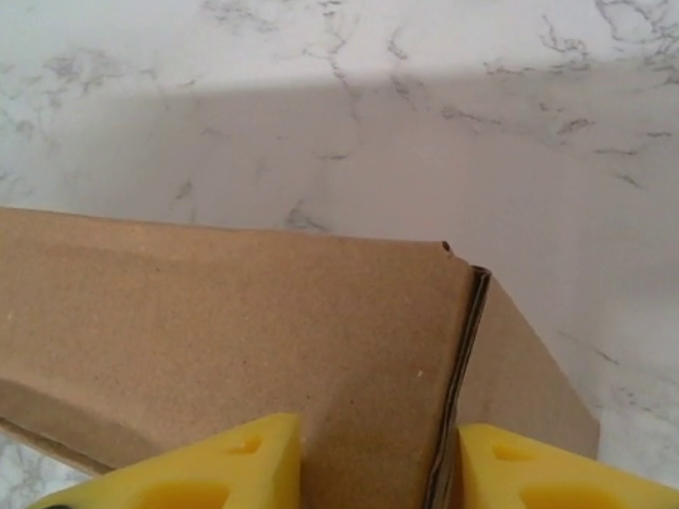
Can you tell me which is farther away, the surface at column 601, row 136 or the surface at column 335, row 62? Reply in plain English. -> In terms of distance to the camera, between the surface at column 601, row 136 and the surface at column 335, row 62 the larger belongs to the surface at column 335, row 62.
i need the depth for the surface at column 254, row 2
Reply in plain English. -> From the look of it, the surface at column 254, row 2 is 35.5 centimeters from the camera.
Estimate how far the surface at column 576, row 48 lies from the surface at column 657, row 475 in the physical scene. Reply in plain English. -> From the surface at column 657, row 475 to the surface at column 576, row 48 it is 17.4 centimeters.
